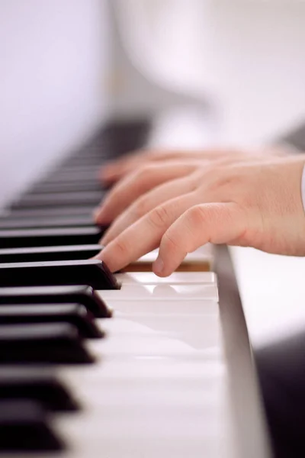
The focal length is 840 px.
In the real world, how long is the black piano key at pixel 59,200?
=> roughly 8.5 cm
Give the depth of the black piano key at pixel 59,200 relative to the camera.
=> roughly 77.7 cm
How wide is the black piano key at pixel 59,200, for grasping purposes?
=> roughly 1.2 cm
